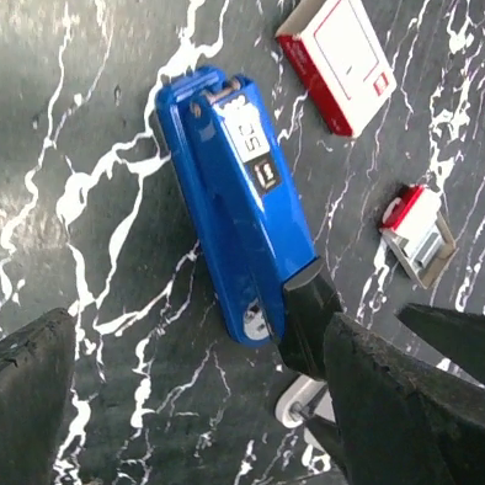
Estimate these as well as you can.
How far is the stapler from me, looking through this camera (centimeters)? A rough figure will do.
Answer: roughly 23 centimeters
Distance from the stapler near column 275, row 291 to the box near column 325, row 35 (centimeters)? A rough figure will do.
Answer: roughly 12 centimeters
Compute the depth of the box near column 325, row 35 in camera coordinates. I need it in centimeters. A rough figure will do.
Answer: roughly 24 centimeters
